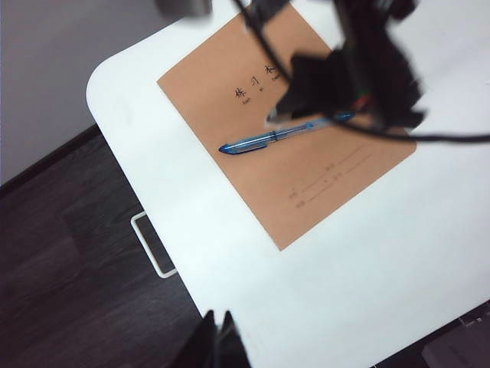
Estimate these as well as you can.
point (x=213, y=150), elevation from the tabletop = 0 inches
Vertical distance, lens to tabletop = 15 inches
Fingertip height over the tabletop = 11 inches
